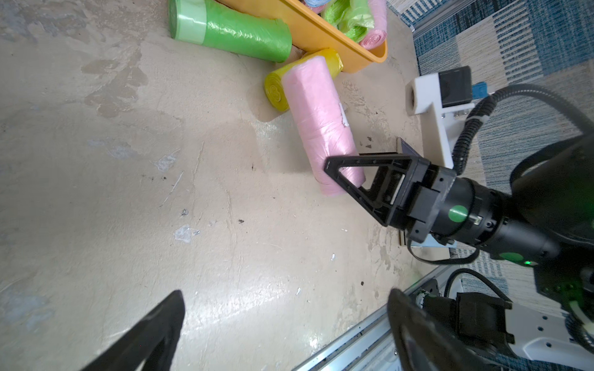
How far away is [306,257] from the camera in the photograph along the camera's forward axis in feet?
0.973

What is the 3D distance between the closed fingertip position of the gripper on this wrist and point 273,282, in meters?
0.180

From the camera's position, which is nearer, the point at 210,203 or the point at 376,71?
the point at 210,203

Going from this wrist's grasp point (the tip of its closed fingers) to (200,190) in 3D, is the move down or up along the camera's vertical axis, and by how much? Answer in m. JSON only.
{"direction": "up", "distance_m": 0.040}

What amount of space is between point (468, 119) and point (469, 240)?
0.107 metres

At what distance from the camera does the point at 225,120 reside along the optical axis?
0.821ft

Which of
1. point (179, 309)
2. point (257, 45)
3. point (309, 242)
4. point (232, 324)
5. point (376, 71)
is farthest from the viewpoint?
point (376, 71)

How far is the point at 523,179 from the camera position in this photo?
0.601 ft

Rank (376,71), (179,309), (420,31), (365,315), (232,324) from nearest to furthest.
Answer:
(179,309), (232,324), (365,315), (376,71), (420,31)

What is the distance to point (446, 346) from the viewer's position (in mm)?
63

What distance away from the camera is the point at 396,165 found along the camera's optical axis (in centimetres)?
19.1

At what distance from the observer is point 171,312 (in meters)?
0.084

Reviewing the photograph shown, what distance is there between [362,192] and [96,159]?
0.252m

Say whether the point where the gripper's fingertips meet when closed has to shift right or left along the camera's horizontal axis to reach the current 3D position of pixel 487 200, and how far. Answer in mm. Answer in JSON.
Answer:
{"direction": "right", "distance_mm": 181}

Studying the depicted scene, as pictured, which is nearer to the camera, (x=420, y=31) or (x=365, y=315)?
(x=365, y=315)

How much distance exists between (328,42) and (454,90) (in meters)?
0.191

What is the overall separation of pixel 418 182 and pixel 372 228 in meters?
0.236

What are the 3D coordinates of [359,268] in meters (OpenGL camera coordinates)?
(0.127, -0.145, -0.362)

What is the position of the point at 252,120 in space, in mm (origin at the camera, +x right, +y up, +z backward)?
(-45, 74, -273)

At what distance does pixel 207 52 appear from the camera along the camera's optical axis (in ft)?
0.823

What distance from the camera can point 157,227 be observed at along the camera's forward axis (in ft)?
0.644

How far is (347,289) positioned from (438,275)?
0.369 metres

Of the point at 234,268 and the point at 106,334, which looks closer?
the point at 106,334

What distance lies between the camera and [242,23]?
0.238 meters

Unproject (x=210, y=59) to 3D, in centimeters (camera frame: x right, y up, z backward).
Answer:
(-9.2, 13.7, -25.1)

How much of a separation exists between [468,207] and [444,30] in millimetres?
779

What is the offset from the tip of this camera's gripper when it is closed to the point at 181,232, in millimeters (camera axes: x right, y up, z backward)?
(-106, 1, -112)
